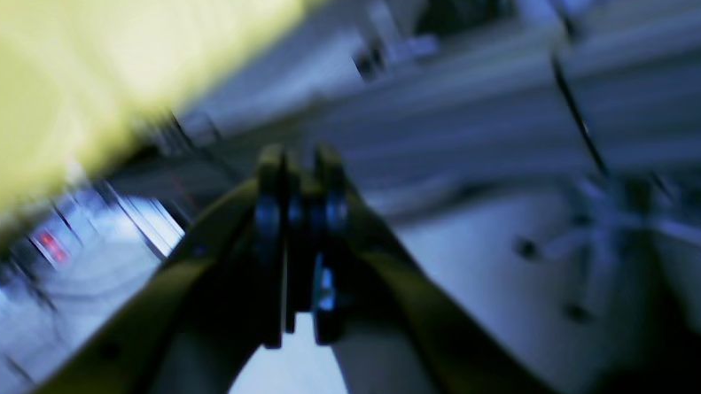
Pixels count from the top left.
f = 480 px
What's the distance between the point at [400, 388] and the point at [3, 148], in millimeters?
160 millimeters
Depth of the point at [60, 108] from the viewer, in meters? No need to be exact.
0.17 meters
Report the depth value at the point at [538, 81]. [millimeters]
229 millimeters
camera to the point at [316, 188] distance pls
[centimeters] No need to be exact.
10 centimeters
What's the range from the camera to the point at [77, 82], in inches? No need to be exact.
7 inches
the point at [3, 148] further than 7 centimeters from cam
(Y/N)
Y
